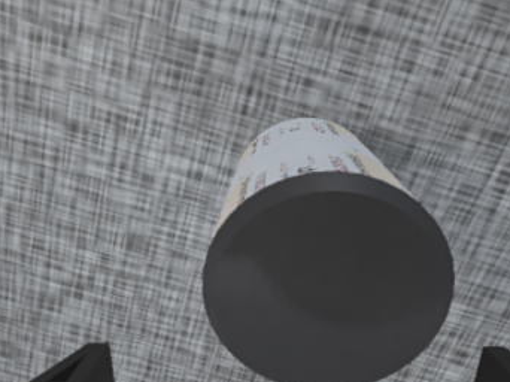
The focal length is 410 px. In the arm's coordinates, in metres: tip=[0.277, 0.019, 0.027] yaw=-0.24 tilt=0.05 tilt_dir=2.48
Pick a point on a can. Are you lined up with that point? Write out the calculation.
Can: pixel (324, 263)
Where the gripper would land: (291, 303)
Gap right in the picture ≈ 0.008 m
Gap up in the picture ≈ 0.012 m
Picture right, in the arm's axes = (cos(yaw), sin(yaw)) = (cos(-0.24), sin(-0.24)) = (0.971, -0.238)
Picture up, in the arm's axes = (-sin(yaw), cos(yaw)) = (0.238, 0.971)
Move = gap right * picture right + gap up * picture up = 0.008 * (0.971, -0.238) + 0.012 * (0.238, 0.971) = (0.011, 0.010) m
Target = tip + move = (0.277, 0.019) + (0.011, 0.010) = (0.288, 0.029) m
Length of the move = sqrt(0.011^2 + 0.010^2) = 0.015 m
Lined up (within 0.02 m)? 0.015 < 0.02, so yes
